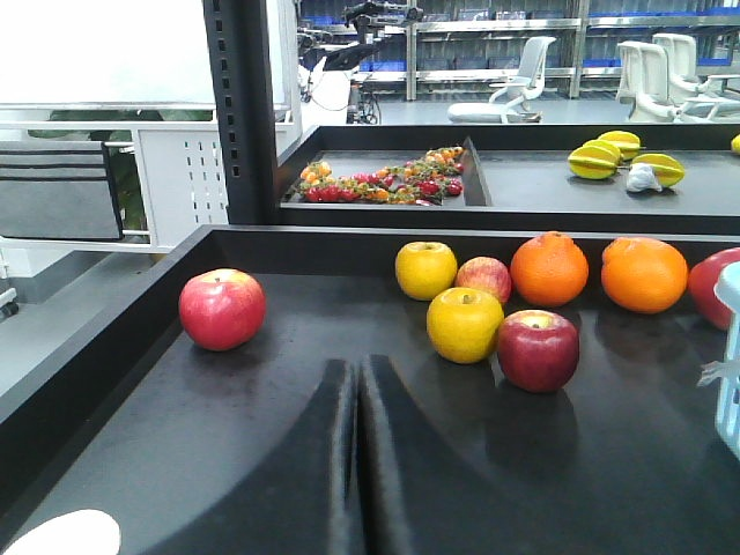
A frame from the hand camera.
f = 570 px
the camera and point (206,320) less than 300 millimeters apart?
no
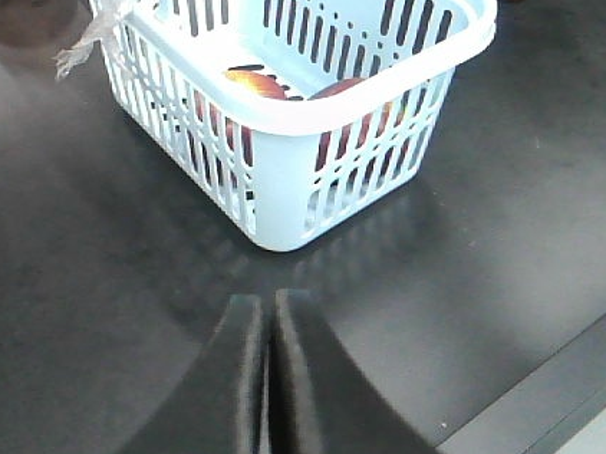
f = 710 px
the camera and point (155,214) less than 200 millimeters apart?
no
